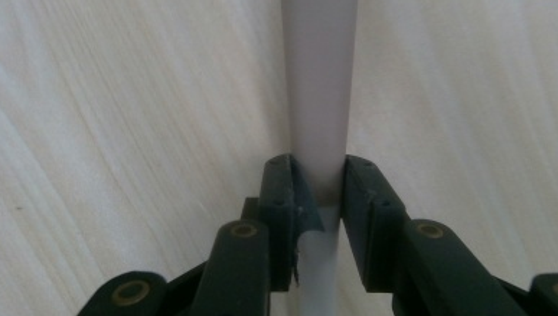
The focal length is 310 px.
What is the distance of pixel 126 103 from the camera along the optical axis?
114 mm

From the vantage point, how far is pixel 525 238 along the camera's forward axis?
0.418 feet

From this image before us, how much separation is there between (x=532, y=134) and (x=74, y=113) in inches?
7.01

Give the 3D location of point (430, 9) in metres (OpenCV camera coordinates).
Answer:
(0.059, -0.058, 0.119)

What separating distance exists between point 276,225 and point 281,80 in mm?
62

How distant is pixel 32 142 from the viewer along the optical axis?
0.113m

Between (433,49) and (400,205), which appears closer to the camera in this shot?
(400,205)

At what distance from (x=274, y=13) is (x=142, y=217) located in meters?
0.090

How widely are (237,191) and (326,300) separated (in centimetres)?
4.9

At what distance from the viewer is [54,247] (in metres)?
0.116

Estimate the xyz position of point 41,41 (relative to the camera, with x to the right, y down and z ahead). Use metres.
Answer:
(-0.083, -0.041, 0.111)

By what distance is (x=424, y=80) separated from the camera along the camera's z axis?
12.1 centimetres

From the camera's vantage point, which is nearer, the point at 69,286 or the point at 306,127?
the point at 306,127

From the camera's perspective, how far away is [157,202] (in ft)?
0.384

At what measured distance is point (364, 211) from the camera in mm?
77

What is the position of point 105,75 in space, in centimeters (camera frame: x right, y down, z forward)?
(-6.2, -2.9, 11.3)

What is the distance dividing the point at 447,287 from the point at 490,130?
0.316 feet

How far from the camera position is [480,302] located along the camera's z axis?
0.050 meters

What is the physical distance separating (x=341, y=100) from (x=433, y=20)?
0.068m

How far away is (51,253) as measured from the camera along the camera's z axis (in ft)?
0.380

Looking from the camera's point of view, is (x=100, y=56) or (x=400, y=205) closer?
(x=400, y=205)
